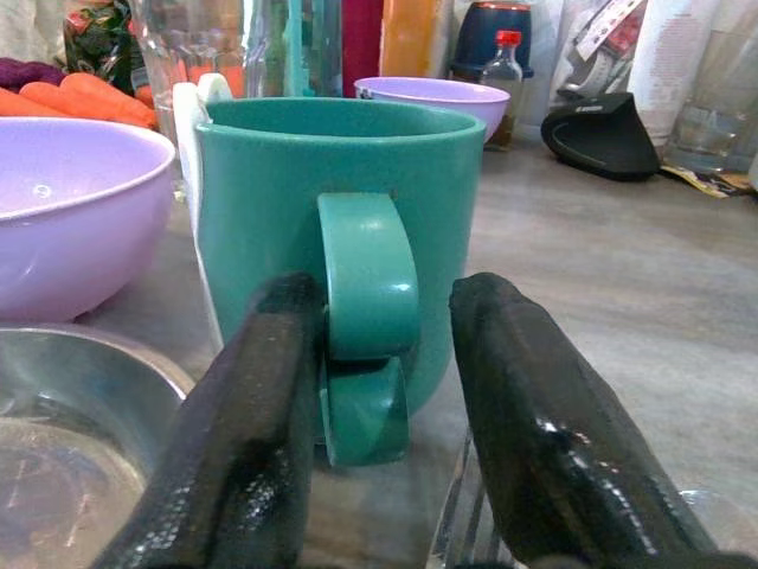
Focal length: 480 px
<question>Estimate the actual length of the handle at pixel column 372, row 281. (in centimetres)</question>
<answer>5.7 centimeters</answer>
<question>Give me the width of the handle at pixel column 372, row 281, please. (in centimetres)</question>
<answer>1.6 centimeters</answer>
